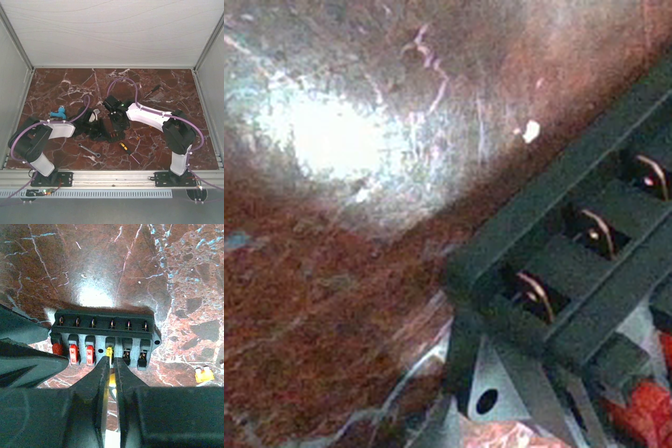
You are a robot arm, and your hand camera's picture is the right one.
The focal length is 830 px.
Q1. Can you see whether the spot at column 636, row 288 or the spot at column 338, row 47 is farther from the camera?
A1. The spot at column 636, row 288.

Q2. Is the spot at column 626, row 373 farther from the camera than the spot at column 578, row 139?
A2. No.

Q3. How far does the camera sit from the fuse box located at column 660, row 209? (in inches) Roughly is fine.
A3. About 5 inches.

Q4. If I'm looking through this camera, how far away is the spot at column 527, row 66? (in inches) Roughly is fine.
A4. About 5 inches.

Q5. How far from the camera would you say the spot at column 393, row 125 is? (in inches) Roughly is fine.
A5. About 5 inches.

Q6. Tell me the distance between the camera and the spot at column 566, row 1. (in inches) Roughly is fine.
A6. About 5 inches.

